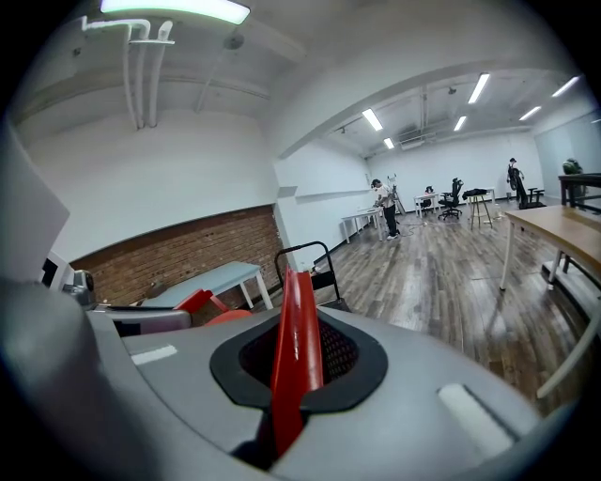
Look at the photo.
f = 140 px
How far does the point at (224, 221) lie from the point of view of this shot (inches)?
Its depth is about 69.1 inches.
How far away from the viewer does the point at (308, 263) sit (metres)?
About 2.492 metres from the camera.
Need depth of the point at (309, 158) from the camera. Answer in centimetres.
I'd say 297.1 centimetres.
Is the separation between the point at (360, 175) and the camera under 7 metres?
yes
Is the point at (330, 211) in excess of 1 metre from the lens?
yes
